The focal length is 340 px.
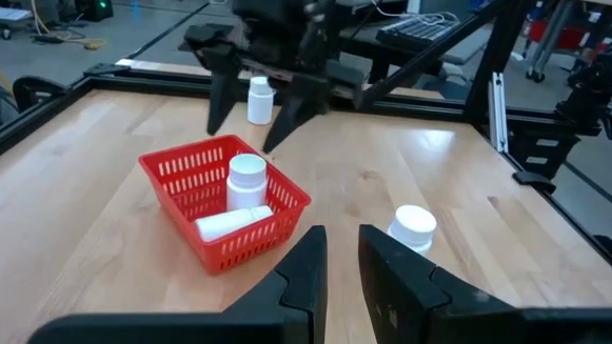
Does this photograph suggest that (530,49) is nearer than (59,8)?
No

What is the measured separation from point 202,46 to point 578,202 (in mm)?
2319

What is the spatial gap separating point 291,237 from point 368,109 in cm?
37.8

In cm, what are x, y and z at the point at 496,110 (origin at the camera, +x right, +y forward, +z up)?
(34.8, 61.9, 11.2)

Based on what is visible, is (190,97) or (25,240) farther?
(190,97)

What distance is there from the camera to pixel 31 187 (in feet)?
1.25

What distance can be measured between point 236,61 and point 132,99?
0.36 metres

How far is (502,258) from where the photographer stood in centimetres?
36.8

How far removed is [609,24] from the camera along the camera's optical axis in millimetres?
3286

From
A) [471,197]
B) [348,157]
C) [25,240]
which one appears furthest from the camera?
[348,157]

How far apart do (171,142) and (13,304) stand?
27.6cm

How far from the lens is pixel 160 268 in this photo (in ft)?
1.01

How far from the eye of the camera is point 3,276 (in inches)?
11.24

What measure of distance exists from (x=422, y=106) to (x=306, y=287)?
2.206 feet

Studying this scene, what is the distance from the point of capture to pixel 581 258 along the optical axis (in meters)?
0.38

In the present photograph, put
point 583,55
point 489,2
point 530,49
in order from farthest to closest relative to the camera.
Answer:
point 530,49, point 583,55, point 489,2

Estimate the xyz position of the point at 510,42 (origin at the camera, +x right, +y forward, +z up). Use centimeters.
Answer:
(35.9, 59.4, 22.7)

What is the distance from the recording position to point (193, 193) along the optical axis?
0.39 m

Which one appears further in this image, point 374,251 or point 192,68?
point 192,68

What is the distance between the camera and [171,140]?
0.50 m

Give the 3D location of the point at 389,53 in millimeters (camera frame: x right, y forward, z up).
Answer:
(222, 912, 318)

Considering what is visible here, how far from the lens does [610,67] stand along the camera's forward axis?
0.63 meters

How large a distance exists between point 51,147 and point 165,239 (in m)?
0.25
